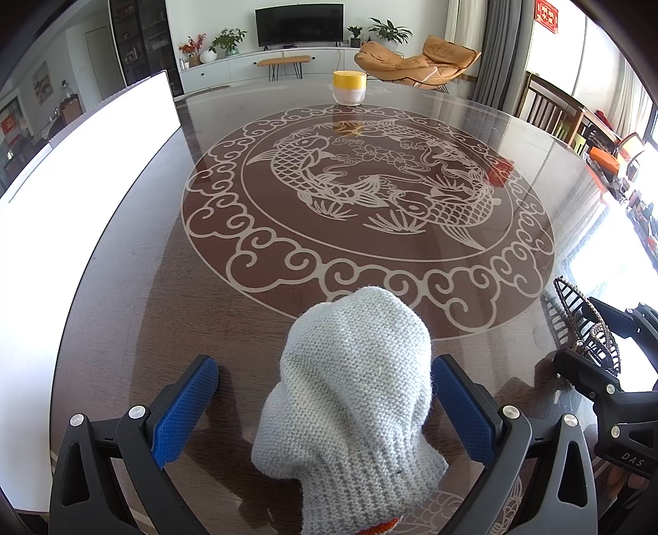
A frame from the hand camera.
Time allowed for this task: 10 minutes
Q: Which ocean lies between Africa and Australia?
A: The Indian Ocean lies between Africa and Australia.
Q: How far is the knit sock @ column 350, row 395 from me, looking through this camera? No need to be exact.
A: 76 mm
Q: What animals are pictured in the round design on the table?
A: The round design shows fish.
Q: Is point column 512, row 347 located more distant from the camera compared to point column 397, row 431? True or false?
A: True
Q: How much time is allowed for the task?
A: 10 minutes
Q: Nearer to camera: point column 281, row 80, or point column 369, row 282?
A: Point column 369, row 282
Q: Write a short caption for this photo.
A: Gripper over a table in a living room
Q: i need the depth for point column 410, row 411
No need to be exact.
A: 74 mm
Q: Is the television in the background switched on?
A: No, its screen is dark.
